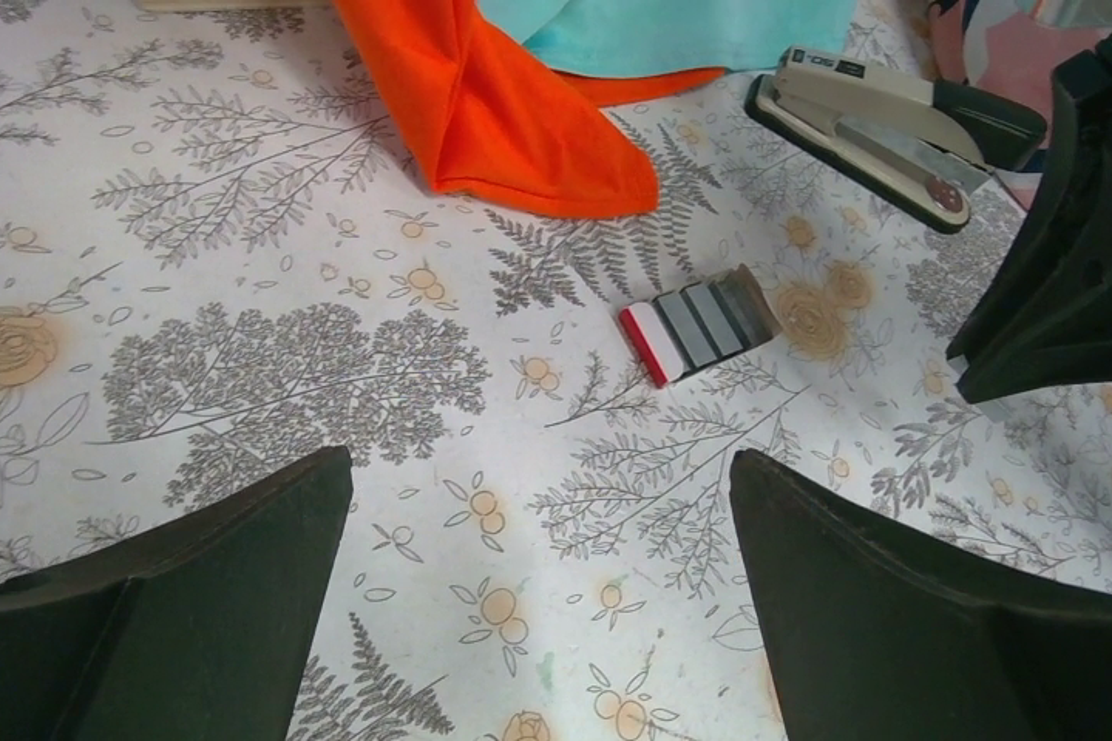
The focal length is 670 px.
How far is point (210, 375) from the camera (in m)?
0.23
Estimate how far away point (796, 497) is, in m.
0.11
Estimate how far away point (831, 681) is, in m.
0.10
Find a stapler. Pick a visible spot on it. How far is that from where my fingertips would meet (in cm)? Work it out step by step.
Where the fingertips would meet: pixel (541, 461), depth ≈ 14.9 cm
Stapler: pixel (840, 104), depth ≈ 37.0 cm
Forward = object depth − fingertip depth = 37.0 − 14.9 = 22.1 cm
Right of the fingertips ≈ 16.4 cm
Down from the fingertips ≈ -17.2 cm
Straight-line distance = √(forward² + right² + down²) = √(22.1² + 16.4² + (-17.2)²) = 32.5 cm
